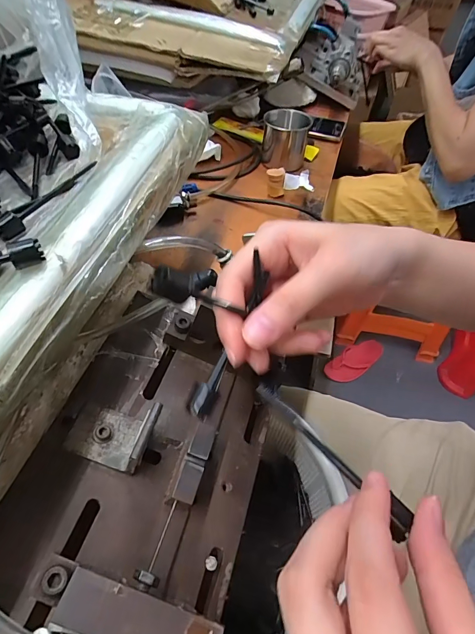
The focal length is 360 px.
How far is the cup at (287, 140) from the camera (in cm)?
58.1
